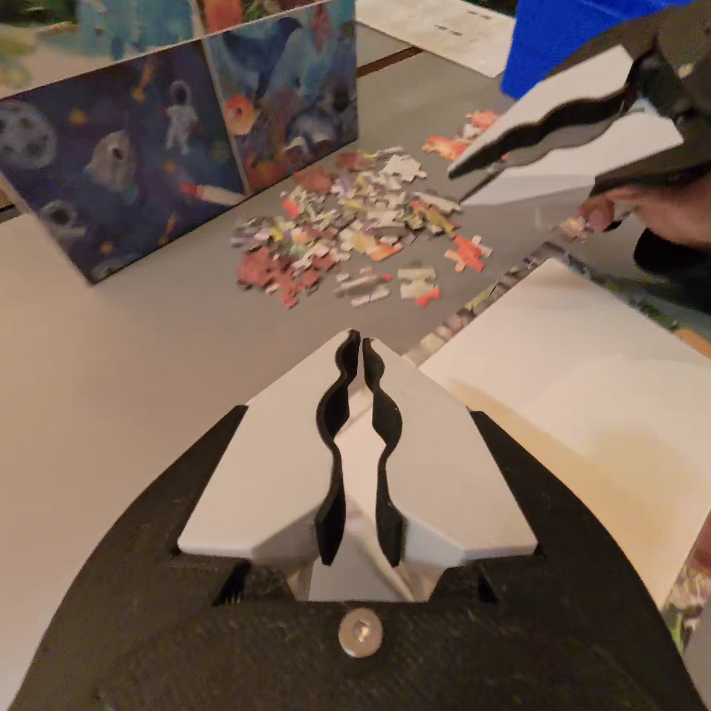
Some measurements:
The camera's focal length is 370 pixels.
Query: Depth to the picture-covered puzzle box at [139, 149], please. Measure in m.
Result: 0.267 m.
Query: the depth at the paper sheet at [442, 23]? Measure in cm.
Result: 60.7 cm.
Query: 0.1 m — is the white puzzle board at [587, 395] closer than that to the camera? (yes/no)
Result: No.
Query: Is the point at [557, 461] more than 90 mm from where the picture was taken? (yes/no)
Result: Yes.
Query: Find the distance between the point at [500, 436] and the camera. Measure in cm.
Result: 8.7 cm.
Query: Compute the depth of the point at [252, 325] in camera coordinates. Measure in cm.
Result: 27.3 cm.
